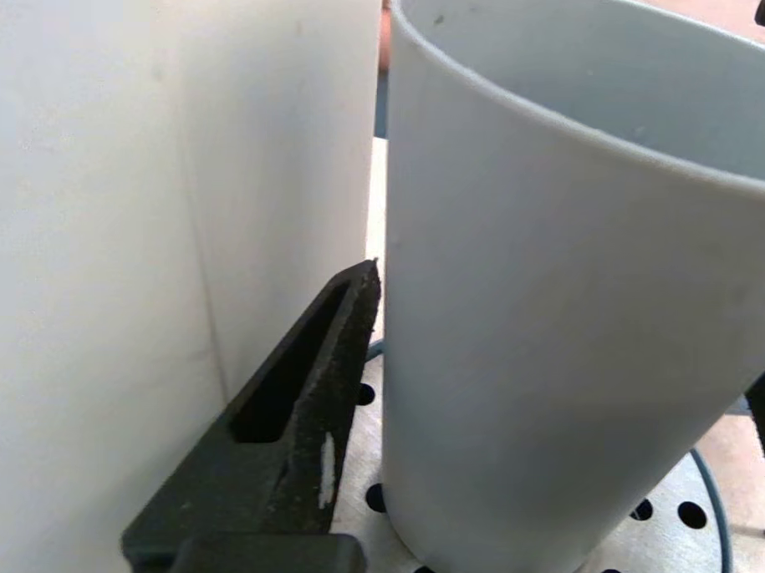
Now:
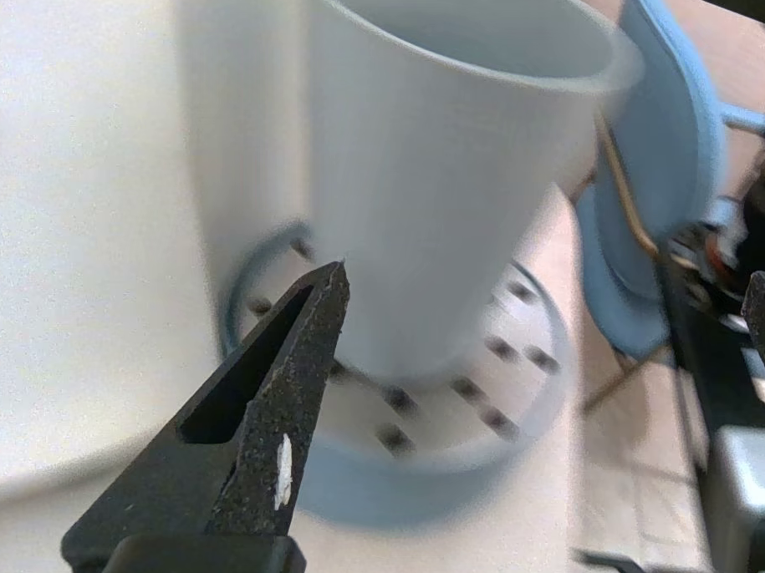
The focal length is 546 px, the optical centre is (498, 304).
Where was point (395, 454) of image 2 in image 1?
out of view
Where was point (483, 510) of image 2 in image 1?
out of view
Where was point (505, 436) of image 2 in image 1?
out of view
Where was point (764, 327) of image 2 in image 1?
on the gripper
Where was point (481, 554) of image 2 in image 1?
out of view
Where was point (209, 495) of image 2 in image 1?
on the gripper
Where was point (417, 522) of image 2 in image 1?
out of view
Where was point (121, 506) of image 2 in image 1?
on the gripper
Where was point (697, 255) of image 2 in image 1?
out of view
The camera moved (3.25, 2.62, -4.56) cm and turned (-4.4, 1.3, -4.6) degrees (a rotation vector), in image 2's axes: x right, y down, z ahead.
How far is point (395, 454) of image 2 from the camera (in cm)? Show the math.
Match in image 1: out of view, so can't triangulate
Estimated depth ≈ 16.3 cm
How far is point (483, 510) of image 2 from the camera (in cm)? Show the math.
Match in image 1: out of view, so can't triangulate
Estimated depth ≈ 21.0 cm
